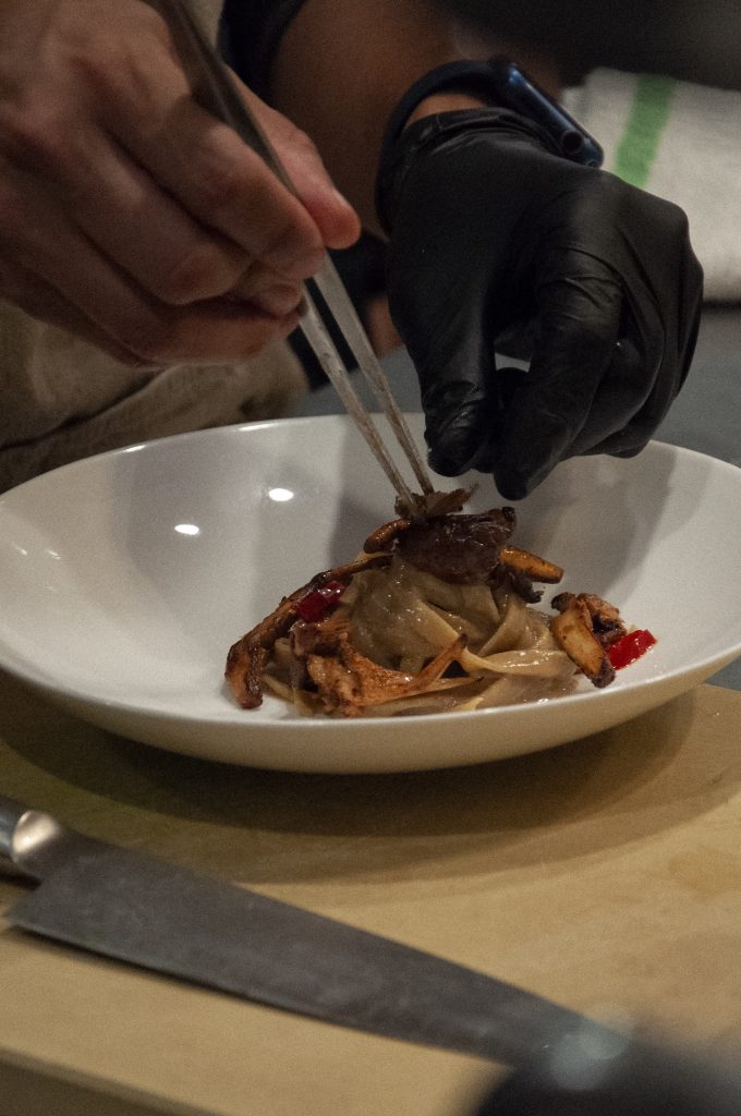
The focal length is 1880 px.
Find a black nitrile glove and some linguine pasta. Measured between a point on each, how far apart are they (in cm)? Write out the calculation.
Black nitrile glove: at (533, 295), depth ≈ 64.9 cm
Linguine pasta: at (426, 629), depth ≈ 59.6 cm
Gap in the image plane ≈ 11.9 cm
Depth gap = 64.9 − 59.6 = 5.3 cm
Total distance = √(gap in the image plane² + depth gap²) = √(11.9² + 5.3²) = 13.0 cm
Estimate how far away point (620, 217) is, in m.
0.632
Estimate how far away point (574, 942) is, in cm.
47.8
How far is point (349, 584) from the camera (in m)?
0.614
